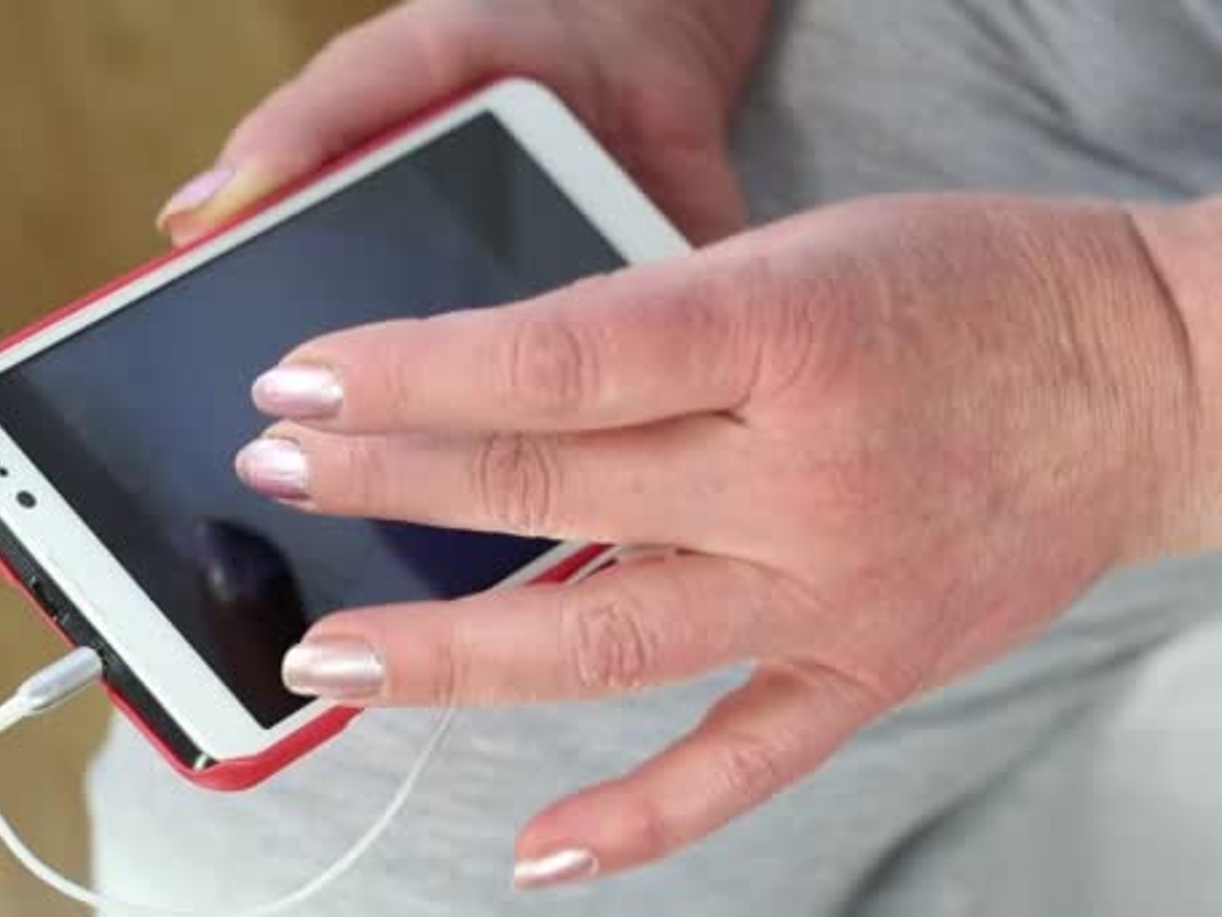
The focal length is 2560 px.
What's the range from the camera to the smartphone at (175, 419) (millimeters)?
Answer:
approximately 441 mm
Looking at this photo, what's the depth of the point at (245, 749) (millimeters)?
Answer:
approximately 415 mm
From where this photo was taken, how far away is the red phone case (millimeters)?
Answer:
approximately 420 mm
